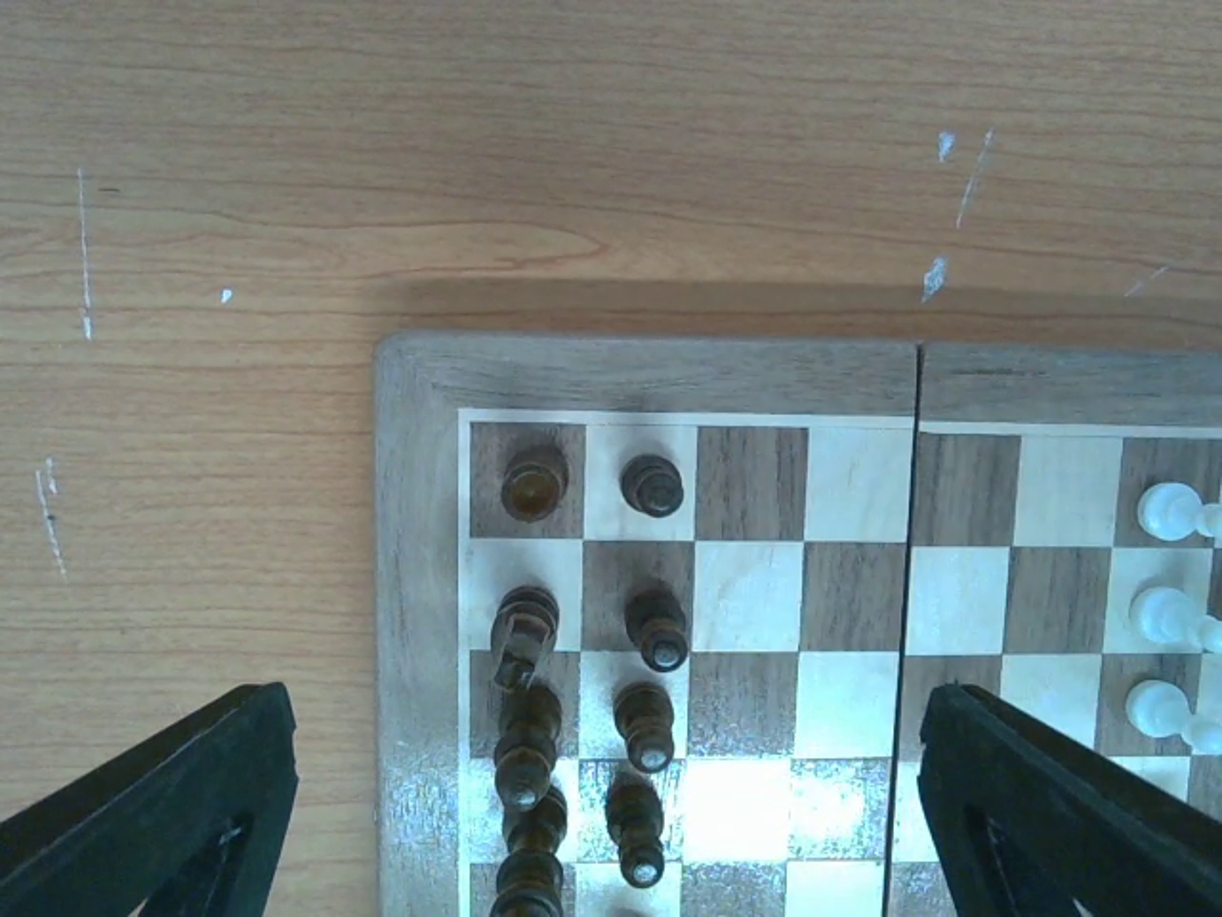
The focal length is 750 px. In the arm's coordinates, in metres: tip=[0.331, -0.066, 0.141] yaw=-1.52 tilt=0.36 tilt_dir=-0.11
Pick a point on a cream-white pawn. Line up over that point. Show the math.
Cream-white pawn: at (1173, 514)
Going straight down, the gripper lands at: (587, 561)
Gap right in the image ≈ 0.156 m
Gap up in the image ≈ 0.011 m
Image right, in the arm's axes = (cos(yaw), sin(yaw)) = (cos(-1.52), sin(-1.52)) = (0.051, -0.999)
Image up, in the arm's axes = (-sin(yaw), cos(yaw)) = (0.999, 0.051)
Move = gap right × image right + gap up × image up = 0.156 × (0.051, -0.999) + 0.011 × (0.999, 0.051) = (0.019, -0.155) m
Goal = tip + move = (0.331, -0.066) + (0.019, -0.155) = (0.350, -0.221) m
Length of the move = √(0.019² + (-0.155)²) = 0.156 m
Lined up already (within 0.02 m)? 0.156 ≥ 0.02, so no
